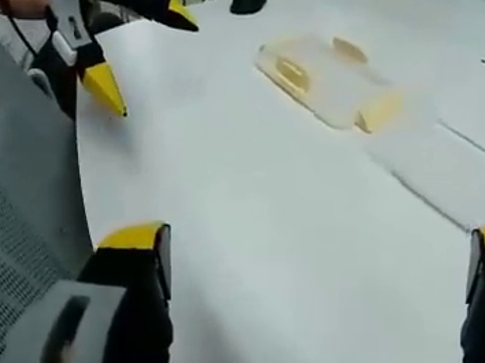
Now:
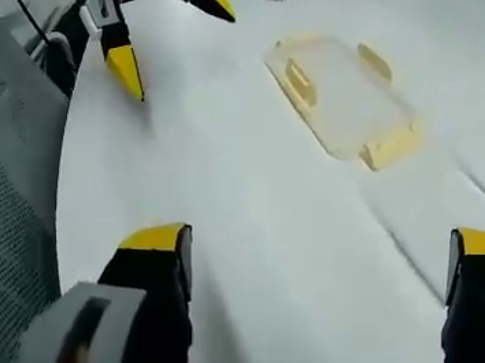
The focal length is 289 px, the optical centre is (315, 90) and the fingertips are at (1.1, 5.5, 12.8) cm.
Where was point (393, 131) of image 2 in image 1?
[378, 102]
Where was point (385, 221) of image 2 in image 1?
[387, 166]
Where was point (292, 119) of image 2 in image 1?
[289, 105]
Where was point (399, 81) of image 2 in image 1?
[373, 63]
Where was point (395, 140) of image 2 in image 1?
[380, 108]
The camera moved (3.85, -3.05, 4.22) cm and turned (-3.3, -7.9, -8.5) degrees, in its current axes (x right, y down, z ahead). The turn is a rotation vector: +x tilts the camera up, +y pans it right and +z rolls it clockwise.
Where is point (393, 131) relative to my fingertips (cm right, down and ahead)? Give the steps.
In image 1: (378, 102)
Lens distortion: small
Corrected for the turn = (378, 102) rotated by (3.3, 7.9, 8.5) degrees = (420, 98)
Disparity in y = 98 − 131 = -33 px
Pixels from centre = 98 − 90 = 8 px
Depth = (focal length × move down − pixels from centre × move ahead) / disparity = (289 × (-3.05) − 8 × 4.22) / (-33) = (-881.45 − 33.76) / (-33) = -915.21 / (-33) = 27.7 cm
Right of the camera ≈ 7.7 cm
Down from the camera ≈ 4.1 cm
Offset = (right, down, depth) − fingertips = (7.7, 4.1, 27.7) − (1.1, 5.5, 12.8) = (6.6, -1.4, 14.9) cm
Would the fingertips close on that exact spot? no
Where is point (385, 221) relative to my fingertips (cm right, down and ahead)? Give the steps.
In image 1: (387, 166)
Lens distortion: too large to triangulate
Depth ≈ 20.0 cm
Right of the camera ≈ 5.3 cm
Down from the camera ≈ 10.0 cm
Offset = (right, down, depth) − fingertips = (5.3, 10.0, 20.0) − (1.1, 5.5, 12.8) = (4.2, 4.5, 7.2) cm
Would the fingertips close on that exact spot? no
